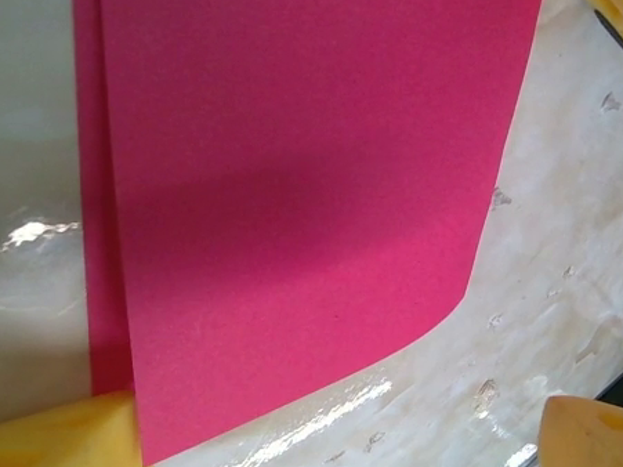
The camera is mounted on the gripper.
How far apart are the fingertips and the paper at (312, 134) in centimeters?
4.9
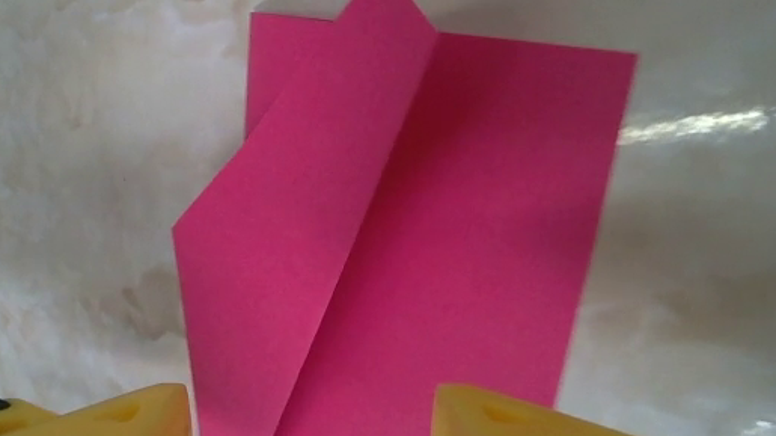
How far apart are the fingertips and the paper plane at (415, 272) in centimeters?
5.1
